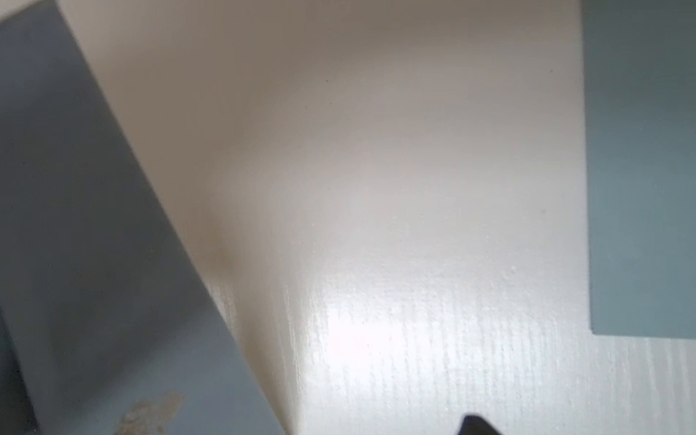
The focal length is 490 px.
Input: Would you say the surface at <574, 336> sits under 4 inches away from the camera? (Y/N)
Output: N
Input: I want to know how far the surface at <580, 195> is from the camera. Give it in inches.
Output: 8.1
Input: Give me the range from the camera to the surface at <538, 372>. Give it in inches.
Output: 8.7
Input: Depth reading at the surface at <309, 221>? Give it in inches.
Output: 8.4
